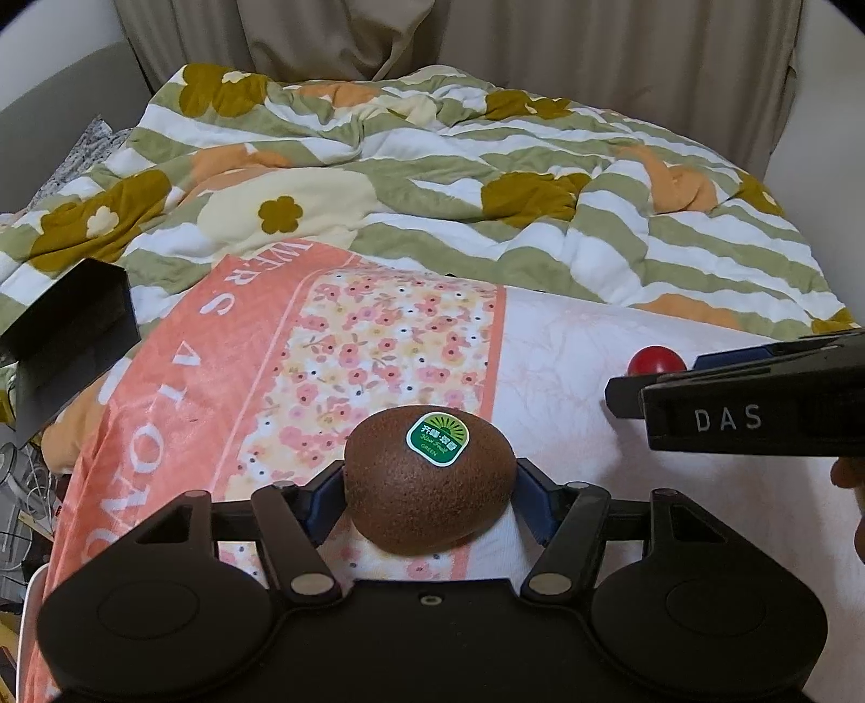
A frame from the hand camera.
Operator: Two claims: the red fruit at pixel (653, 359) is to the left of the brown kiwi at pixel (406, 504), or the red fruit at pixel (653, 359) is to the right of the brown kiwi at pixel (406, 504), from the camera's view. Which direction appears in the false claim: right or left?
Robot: Left.
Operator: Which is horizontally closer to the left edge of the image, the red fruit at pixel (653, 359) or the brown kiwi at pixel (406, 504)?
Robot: The brown kiwi.
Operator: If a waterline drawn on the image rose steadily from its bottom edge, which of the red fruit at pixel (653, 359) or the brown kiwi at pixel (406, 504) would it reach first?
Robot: The brown kiwi.
